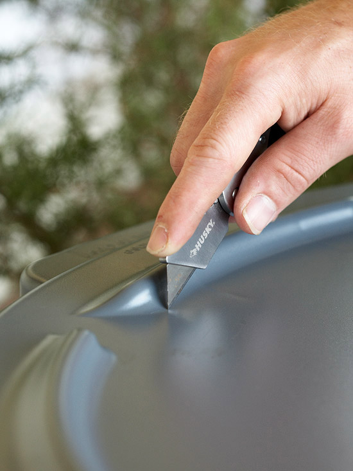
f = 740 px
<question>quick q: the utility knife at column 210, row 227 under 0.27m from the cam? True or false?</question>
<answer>false</answer>
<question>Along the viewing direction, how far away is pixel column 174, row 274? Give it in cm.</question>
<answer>34.6</answer>
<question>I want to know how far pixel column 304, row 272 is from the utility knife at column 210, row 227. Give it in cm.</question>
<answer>5.6</answer>
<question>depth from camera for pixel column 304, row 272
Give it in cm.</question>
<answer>37.5</answer>
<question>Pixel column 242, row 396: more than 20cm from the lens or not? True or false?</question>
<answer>true</answer>
